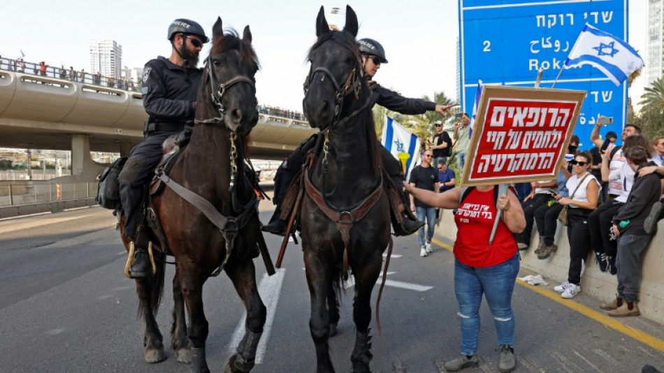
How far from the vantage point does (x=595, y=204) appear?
272 inches

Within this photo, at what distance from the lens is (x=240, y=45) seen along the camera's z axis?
3.80 m

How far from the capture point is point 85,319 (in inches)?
239

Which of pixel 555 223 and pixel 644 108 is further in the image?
pixel 644 108

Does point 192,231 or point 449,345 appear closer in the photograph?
point 192,231

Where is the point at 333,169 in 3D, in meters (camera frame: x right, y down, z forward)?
(0.01, -0.13, 3.96)

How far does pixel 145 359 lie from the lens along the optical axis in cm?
478

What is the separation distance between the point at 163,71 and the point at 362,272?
100 inches

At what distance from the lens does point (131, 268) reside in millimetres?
4582

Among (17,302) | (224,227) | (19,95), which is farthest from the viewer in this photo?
(19,95)

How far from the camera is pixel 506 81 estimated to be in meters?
11.6

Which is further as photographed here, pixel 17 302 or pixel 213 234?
pixel 17 302

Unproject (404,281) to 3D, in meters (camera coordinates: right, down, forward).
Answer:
(1.12, 1.48, 7.98)

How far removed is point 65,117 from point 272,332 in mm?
37935

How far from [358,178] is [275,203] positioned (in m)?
1.33

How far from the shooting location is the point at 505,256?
441 cm

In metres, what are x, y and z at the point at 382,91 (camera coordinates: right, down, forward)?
(0.46, -0.86, 4.64)

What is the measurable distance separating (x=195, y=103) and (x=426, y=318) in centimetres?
352

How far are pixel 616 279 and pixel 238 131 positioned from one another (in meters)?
5.22

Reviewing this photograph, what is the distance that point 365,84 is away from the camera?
3.97 m

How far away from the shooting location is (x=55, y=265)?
9.81 metres

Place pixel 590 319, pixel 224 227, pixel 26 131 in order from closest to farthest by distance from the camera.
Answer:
pixel 224 227 < pixel 590 319 < pixel 26 131

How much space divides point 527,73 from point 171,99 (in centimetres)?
929
